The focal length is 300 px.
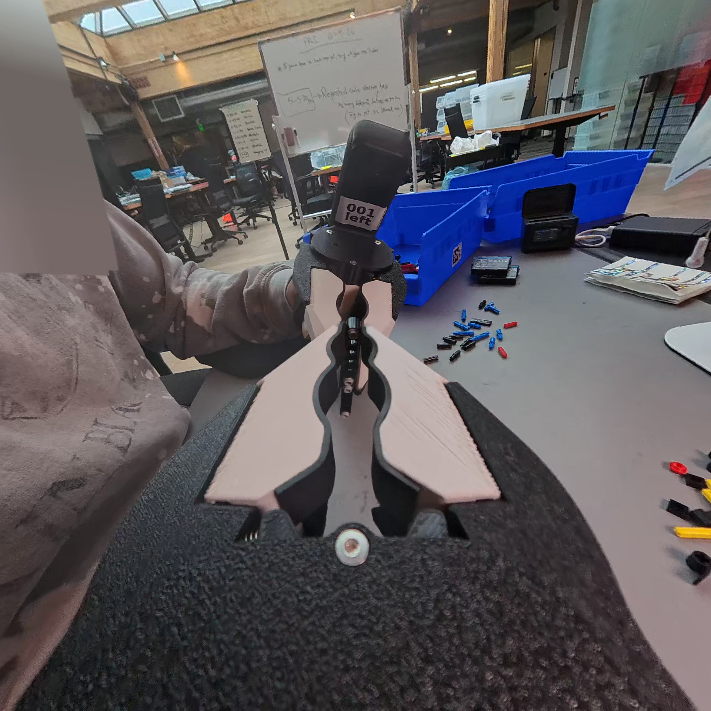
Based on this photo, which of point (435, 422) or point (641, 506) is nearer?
point (435, 422)

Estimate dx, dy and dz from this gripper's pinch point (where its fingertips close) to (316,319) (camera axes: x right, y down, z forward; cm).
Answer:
(-2.6, -1.0, 4.9)

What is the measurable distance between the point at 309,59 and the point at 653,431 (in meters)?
2.579

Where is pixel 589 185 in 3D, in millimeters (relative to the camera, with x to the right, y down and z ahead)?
(420, -305, 535)

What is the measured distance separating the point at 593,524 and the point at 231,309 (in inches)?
14.51

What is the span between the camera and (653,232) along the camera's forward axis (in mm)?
426

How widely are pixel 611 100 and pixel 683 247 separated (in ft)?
19.248

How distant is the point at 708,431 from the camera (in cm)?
20.7

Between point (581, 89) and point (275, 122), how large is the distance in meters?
5.187

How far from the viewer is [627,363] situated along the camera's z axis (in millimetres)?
272

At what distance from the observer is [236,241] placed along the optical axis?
4.706 metres

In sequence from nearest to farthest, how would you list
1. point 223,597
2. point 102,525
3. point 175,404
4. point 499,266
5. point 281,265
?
point 223,597 < point 102,525 < point 175,404 < point 281,265 < point 499,266

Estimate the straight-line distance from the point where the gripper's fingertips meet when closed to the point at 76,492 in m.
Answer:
0.199

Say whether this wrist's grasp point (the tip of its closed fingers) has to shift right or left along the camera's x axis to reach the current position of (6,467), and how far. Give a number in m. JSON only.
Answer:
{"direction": "left", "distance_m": 0.186}

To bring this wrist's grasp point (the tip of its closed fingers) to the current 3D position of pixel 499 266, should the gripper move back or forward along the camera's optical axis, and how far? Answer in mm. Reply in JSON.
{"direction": "forward", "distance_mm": 287}

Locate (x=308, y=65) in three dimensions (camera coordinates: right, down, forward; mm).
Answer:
(-296, -1832, 1886)

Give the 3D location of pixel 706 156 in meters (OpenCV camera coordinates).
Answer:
(0.265, -0.150, 0.226)

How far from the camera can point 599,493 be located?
0.188 metres

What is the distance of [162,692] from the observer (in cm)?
3.8

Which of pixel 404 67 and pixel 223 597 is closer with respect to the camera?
pixel 223 597

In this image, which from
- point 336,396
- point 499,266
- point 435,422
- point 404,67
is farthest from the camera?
point 404,67

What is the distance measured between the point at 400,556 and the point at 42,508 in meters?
0.222

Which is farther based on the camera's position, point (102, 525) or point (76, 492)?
point (102, 525)

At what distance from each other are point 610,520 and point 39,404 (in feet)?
1.160

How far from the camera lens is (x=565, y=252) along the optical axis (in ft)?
1.603

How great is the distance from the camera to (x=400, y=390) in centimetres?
9.3

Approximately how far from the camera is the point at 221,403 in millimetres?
334
